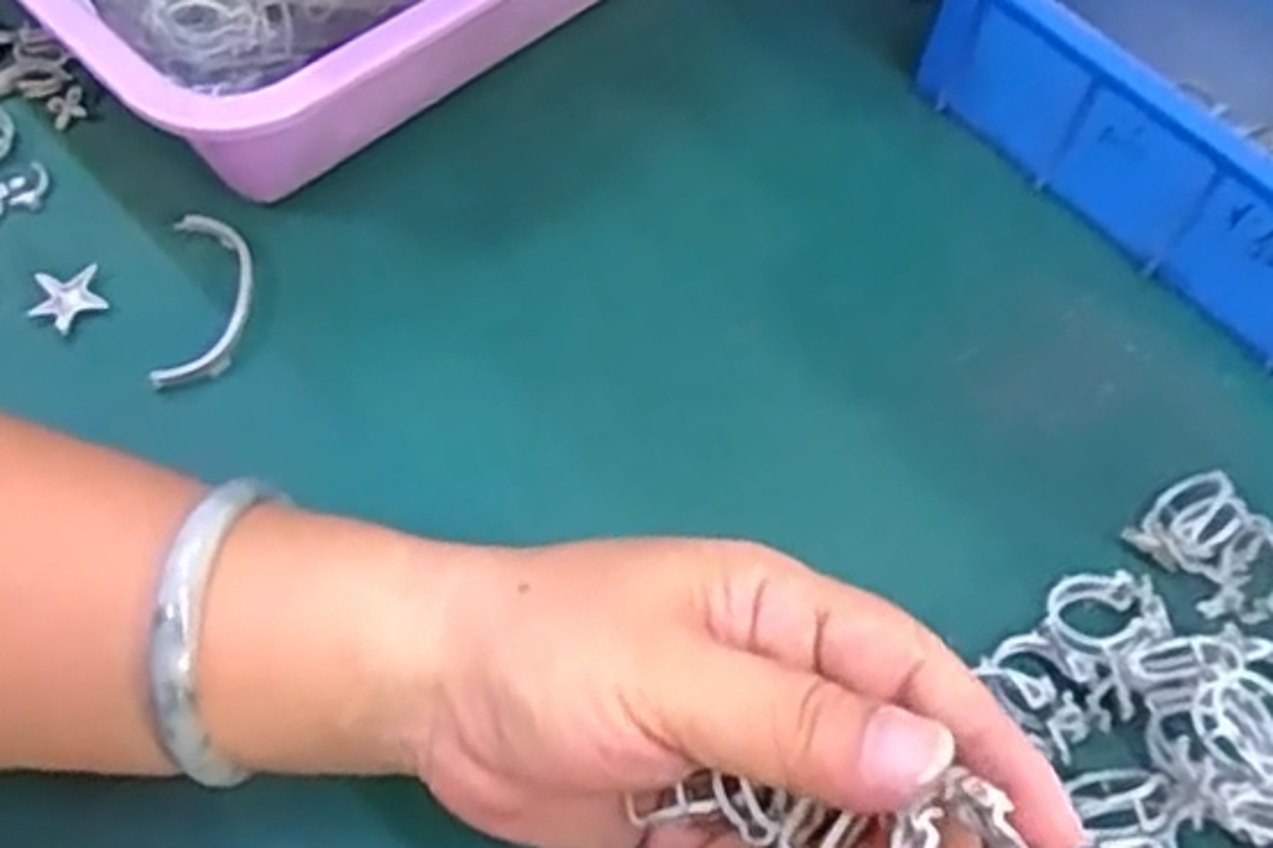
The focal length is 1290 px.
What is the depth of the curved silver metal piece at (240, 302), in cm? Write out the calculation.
Opposite edges: (211, 216), (183, 388)
Real size ≈ 5.7 cm
Apparent size = √((211 − 183)² + (388 − 216)²) = 174 px
Distance from the camera = focal length × real size / apparent size = 1290 × 5.7 / 174 = 42.3 cm
